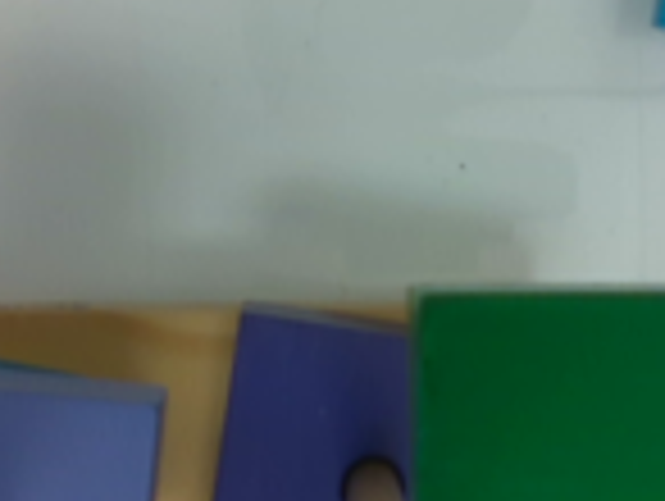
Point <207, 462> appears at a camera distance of 365 millimeters.
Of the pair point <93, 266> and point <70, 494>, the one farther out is point <93, 266>.
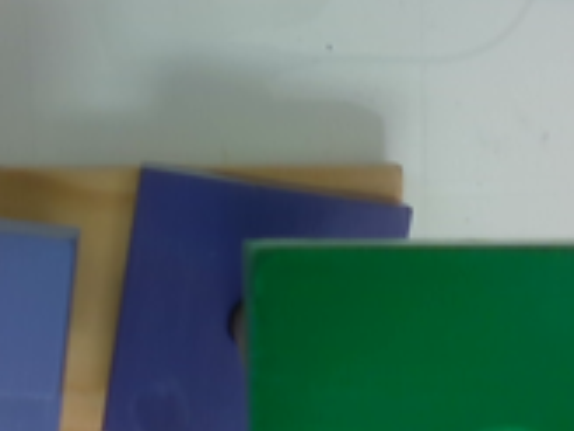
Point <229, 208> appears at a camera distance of 303 millimeters.
